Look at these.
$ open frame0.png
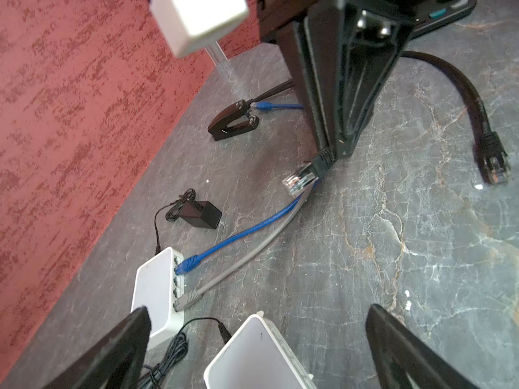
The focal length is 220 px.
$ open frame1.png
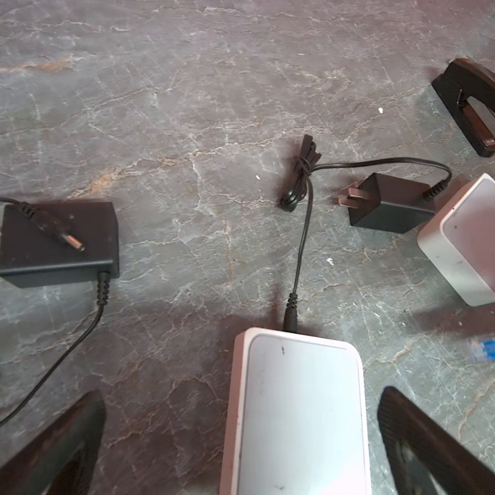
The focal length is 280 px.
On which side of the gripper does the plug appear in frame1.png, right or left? right
